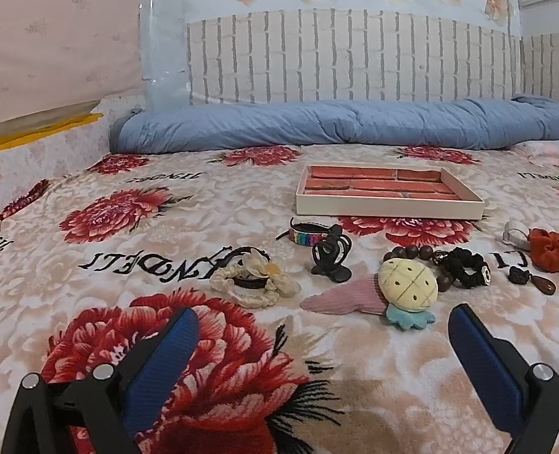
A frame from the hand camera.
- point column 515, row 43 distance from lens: 1.067 m.
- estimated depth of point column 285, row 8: 1.199 m.
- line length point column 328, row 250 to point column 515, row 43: 1.783 m.
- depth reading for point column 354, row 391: 0.190 m.
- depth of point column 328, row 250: 0.339 m.
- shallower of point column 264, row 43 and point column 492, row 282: Point column 492, row 282.
